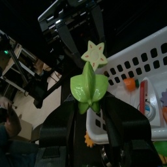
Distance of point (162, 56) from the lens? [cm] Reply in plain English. The range from the camera to point (162, 56) is 28.6 centimetres.
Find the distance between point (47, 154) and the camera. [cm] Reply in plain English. Point (47, 154) lies at roughly 6.8 centimetres from the camera.
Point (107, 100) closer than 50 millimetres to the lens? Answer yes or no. No
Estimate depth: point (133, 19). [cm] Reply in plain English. Along the camera's viewing axis, point (133, 19) is 49.9 centimetres out.
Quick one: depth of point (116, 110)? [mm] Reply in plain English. From the lens, point (116, 110) is about 88 millimetres away.
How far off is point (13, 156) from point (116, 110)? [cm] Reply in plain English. The straight-line distance between point (116, 110) and point (13, 156) is 74.8 centimetres.
